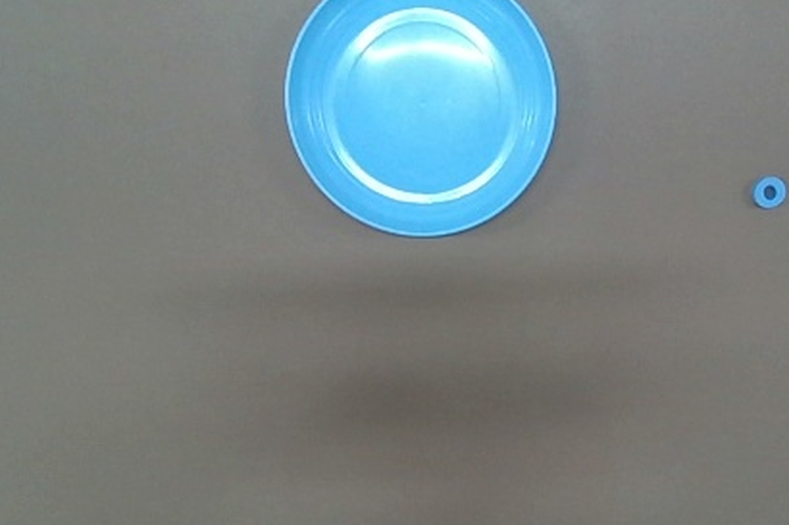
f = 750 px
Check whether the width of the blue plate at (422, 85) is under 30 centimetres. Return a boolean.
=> True
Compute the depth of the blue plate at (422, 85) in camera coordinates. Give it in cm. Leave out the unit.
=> 55.8
